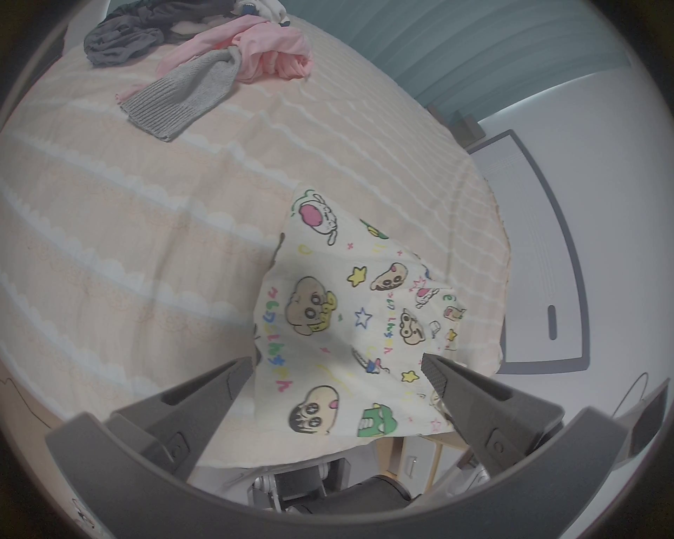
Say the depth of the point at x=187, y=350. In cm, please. 11 cm
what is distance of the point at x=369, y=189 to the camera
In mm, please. 277 mm
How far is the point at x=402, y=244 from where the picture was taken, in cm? 30 cm
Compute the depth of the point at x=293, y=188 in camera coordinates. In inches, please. 8 in
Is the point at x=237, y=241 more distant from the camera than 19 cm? no
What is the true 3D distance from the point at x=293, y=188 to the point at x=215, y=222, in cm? 9 cm
